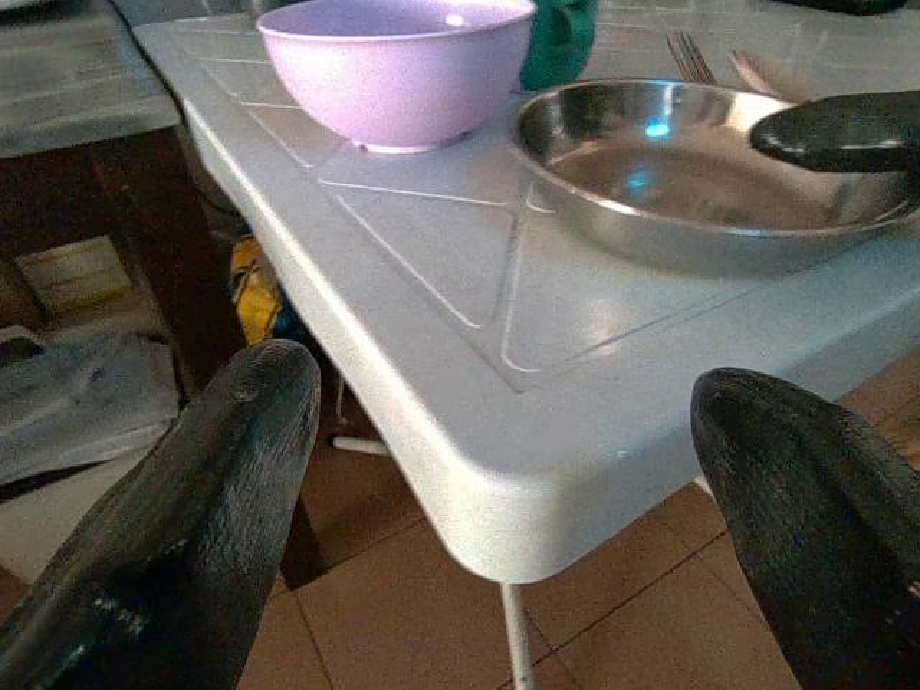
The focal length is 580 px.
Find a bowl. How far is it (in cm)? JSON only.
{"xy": [400, 75], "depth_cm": 25.8}
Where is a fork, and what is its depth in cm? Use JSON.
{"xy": [684, 51], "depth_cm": 45.2}
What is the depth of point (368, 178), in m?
0.283
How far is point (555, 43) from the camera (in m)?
0.353
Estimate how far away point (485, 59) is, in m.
0.268
